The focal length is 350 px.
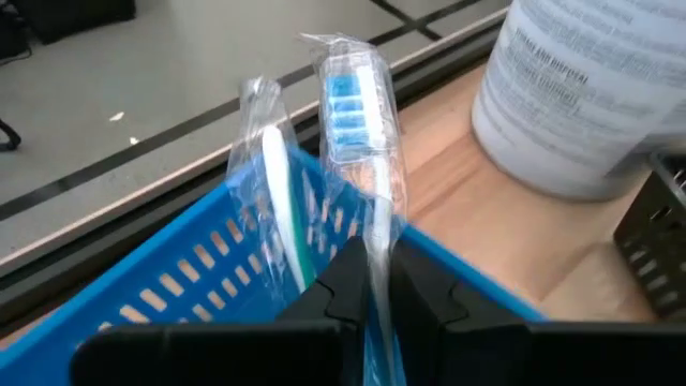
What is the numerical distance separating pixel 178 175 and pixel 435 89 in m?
0.17

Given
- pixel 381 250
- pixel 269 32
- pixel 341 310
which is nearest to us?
pixel 341 310

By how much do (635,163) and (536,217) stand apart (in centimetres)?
4.8

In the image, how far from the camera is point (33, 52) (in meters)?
1.63

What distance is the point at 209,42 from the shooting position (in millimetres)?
1701

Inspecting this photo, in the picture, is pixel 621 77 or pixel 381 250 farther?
pixel 621 77

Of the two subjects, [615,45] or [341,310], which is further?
[615,45]

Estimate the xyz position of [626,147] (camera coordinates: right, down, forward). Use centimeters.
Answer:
(12.3, -2.1, 15.0)

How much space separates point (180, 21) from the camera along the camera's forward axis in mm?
1801

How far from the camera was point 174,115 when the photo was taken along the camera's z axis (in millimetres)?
1409

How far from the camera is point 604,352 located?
1.38 inches

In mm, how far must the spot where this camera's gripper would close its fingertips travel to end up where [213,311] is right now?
74

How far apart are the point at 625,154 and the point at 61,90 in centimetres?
194.3

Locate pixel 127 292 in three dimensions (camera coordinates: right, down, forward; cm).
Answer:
(-6.8, 3.0, 10.7)

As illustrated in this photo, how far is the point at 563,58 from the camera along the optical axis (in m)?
0.14

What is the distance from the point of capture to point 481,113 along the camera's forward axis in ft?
0.67

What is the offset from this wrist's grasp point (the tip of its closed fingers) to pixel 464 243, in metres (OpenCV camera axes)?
(0.049, 0.005, 0.064)

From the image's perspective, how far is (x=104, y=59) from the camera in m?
1.61

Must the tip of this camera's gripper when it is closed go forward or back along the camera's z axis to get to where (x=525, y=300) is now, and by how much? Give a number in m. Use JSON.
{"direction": "forward", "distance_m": 0.048}

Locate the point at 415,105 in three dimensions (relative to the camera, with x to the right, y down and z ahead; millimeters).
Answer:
(46, -60, 230)

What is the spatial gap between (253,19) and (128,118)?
846 millimetres

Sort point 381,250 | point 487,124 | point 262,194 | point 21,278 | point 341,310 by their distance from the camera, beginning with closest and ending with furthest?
point 341,310, point 381,250, point 262,194, point 21,278, point 487,124

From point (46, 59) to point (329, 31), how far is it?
1.33m

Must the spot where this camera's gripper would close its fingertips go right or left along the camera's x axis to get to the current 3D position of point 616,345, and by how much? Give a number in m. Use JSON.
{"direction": "right", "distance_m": 0.017}

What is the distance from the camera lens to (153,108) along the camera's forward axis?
56.19 inches

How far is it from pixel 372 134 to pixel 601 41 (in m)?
0.10

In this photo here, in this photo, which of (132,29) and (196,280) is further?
(132,29)
